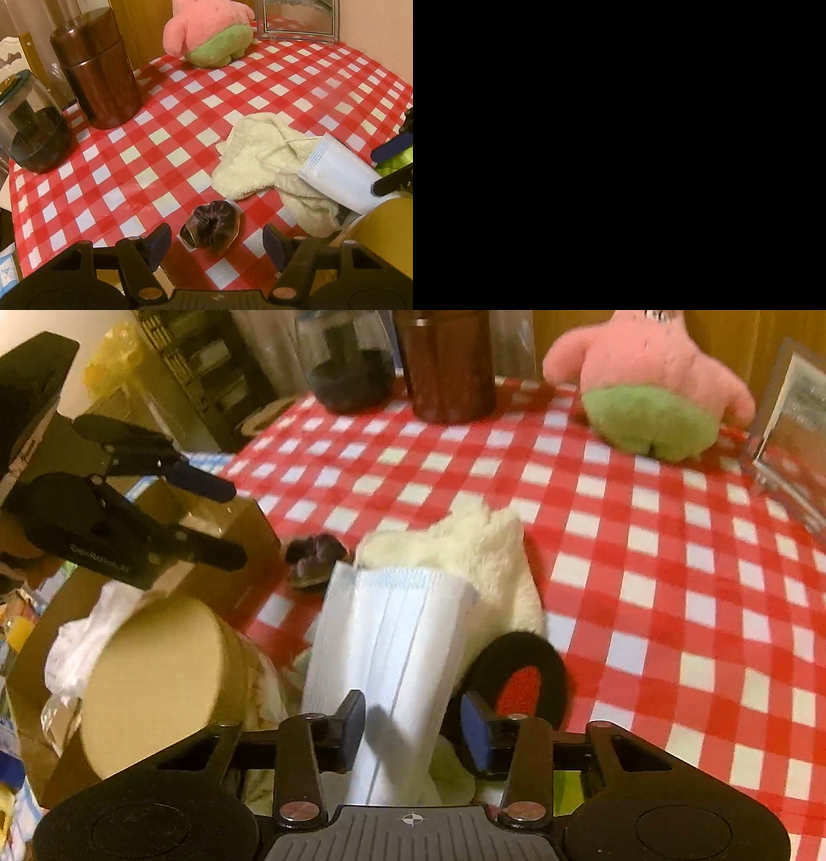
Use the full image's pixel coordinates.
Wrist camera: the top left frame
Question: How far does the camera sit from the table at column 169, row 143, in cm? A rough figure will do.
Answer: 34 centimetres

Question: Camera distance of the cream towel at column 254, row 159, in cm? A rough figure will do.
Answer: 28 centimetres

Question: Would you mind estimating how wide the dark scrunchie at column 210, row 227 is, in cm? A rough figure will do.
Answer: 5 centimetres

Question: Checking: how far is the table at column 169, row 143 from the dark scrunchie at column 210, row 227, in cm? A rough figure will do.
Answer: 16 centimetres

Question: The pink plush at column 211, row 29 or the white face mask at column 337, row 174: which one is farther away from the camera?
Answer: The pink plush

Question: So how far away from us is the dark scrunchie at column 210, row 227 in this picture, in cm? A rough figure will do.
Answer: 23 centimetres

